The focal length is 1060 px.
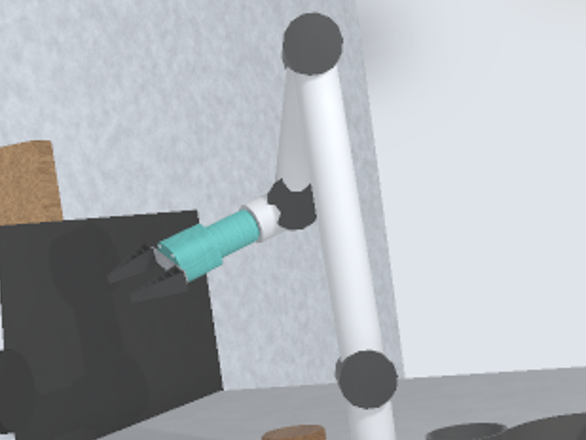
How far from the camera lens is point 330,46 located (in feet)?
4.32

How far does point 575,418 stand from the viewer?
3.693 feet

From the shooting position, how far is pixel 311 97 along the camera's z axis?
1329 mm

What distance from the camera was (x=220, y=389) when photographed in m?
2.36

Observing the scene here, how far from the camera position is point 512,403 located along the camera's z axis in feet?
5.69

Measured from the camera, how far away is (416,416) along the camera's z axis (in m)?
1.74
